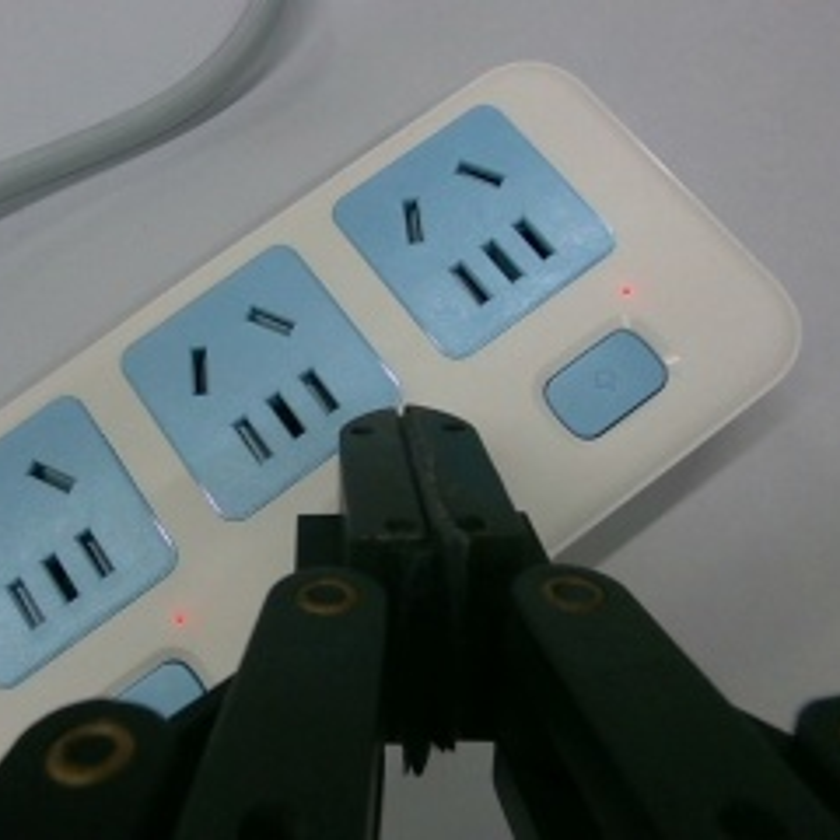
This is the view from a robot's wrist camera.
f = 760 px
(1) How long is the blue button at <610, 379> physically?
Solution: around 18 millimetres
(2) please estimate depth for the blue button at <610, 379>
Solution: around 115 millimetres
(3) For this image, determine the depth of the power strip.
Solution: around 121 millimetres
